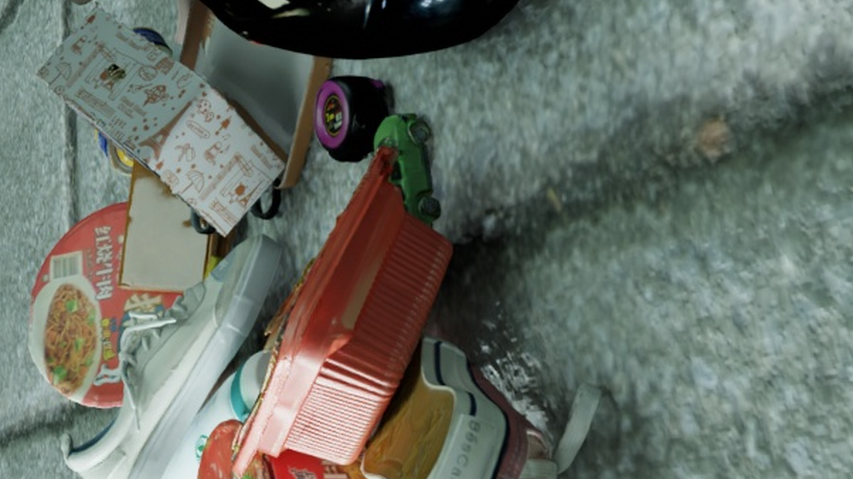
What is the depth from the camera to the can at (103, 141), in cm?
131.3
